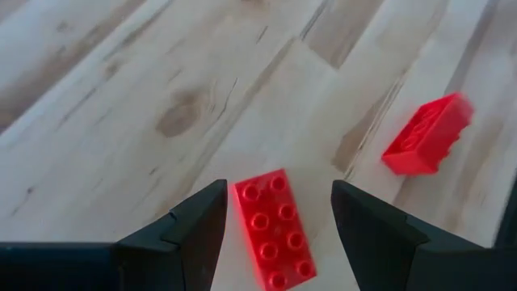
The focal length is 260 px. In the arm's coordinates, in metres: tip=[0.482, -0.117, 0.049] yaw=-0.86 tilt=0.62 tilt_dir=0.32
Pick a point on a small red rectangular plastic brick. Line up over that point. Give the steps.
Small red rectangular plastic brick: at (275, 229)
Where the gripper would land: (262, 196)
Gap right in the image ≈ 0.008 m
Gap up in the image ≈ -0.017 m
Image right, in the arm's axes = (cos(yaw), sin(yaw)) = (cos(-0.86), sin(-0.86)) = (0.652, -0.758)
Image up, in the arm's axes = (-sin(yaw), cos(yaw)) = (0.758, 0.652)
Move = gap right × image right + gap up × image up = 0.008 × (0.652, -0.758) + (-0.017) × (0.758, 0.652) = (-0.008, -0.017) m
New position = tip + move = (0.482, -0.117) + (-0.008, -0.017) = (0.474, -0.134) m
Distance to move = √((-0.008)² + (-0.017)²) = 0.019 m
Lined up before moving (within 0.02 m)? 0.019 < 0.02, so yes
